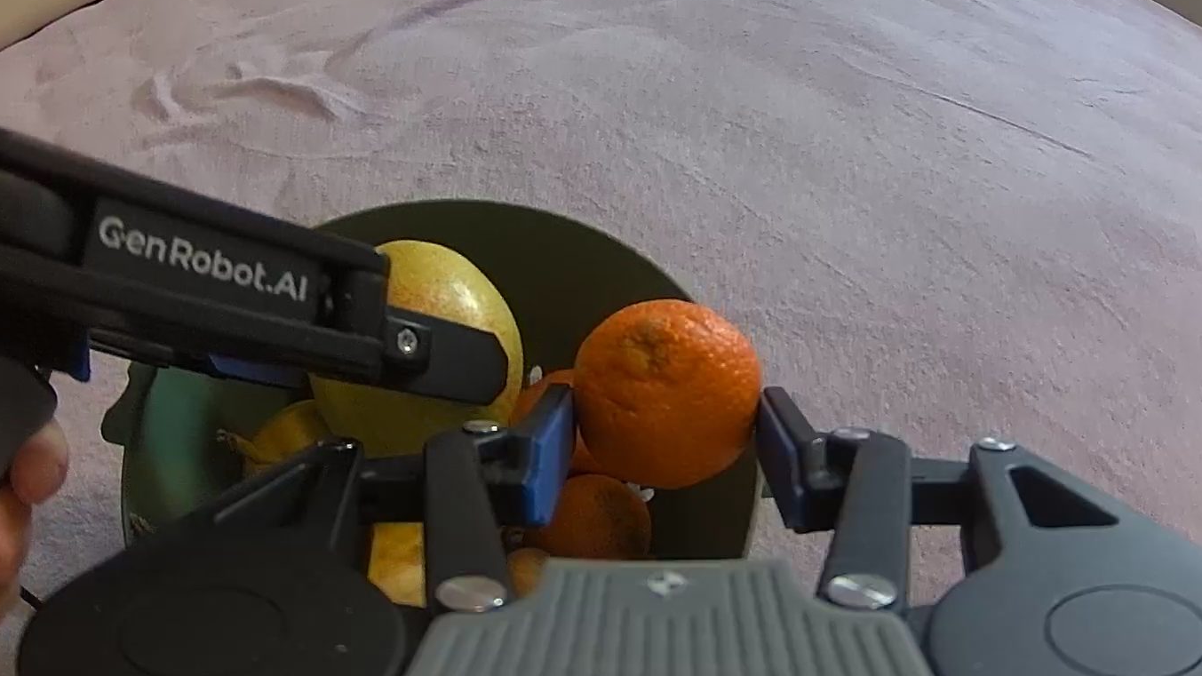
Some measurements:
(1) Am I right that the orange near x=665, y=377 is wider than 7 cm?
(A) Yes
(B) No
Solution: B
